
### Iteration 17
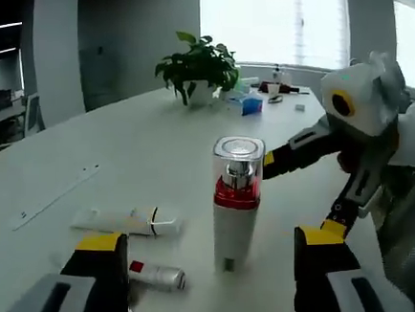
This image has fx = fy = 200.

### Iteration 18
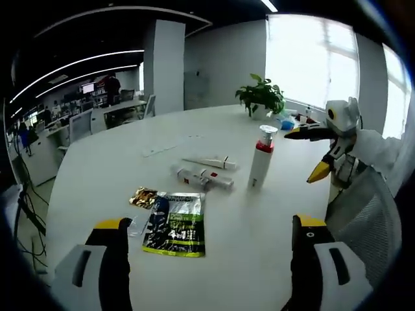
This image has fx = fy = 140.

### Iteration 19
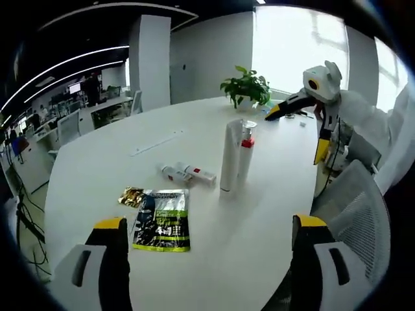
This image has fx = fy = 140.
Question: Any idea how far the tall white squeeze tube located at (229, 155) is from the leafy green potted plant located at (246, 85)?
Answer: The Euclidean distance from the tall white squeeze tube located at (229, 155) to the leafy green potted plant located at (246, 85) measures 0.82 meters.

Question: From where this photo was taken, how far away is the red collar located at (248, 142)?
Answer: In this image, the depth of the red collar located at (248, 142) is roughly 0.29 meters.

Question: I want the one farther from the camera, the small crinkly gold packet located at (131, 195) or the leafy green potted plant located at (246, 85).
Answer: Measured from the camera, the farther of the small crinkly gold packet located at (131, 195) and the leafy green potted plant located at (246, 85) is the leafy green potted plant.

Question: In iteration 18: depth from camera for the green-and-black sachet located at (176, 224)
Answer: The estimated depth of the green-and-black sachet located at (176, 224) from the camera is 0.24 meters.

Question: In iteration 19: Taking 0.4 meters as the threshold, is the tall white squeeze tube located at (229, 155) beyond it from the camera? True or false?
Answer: false

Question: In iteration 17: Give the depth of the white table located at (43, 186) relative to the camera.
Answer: The white table located at (43, 186) sits 0.36 meters from the camera.

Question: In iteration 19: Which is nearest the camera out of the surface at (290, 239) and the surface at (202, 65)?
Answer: Looking at the surface at (290, 239) and the surface at (202, 65), what sits nearer the lens is the surface at (290, 239).

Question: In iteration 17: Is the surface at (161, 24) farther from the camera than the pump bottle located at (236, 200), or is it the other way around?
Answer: Ranking the surface at (161, 24) and the pump bottle located at (236, 200) by depth, the farther comes out as the surface at (161, 24).

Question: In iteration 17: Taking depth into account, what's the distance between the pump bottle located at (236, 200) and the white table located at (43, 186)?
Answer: From the pump bottle located at (236, 200) to the white table located at (43, 186) it is 0.46 meters.

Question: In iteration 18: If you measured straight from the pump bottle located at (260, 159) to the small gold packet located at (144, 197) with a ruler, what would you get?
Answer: The distance from the pump bottle located at (260, 159) to the small gold packet located at (144, 197) is 0.29 meters.

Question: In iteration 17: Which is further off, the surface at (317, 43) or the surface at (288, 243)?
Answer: Between the surface at (317, 43) and the surface at (288, 243), the one lying at greater depth is the surface at (317, 43).

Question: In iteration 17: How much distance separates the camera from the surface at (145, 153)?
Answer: As far as I can tell, the surface at (145, 153) is 0.51 meters from the camera.

